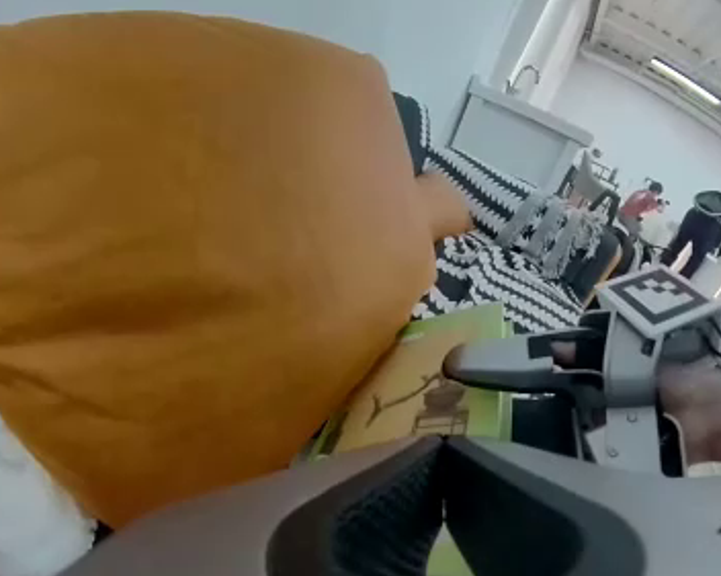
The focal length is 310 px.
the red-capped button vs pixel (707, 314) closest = red-capped button not found
pixel (181, 472) observed depth (cm) = 18.1
